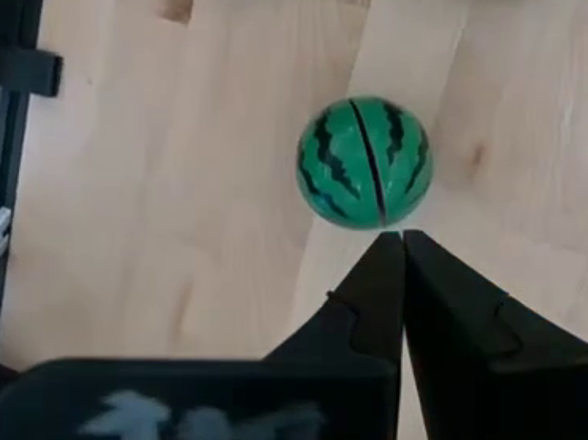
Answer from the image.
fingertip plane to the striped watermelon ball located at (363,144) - 10 cm
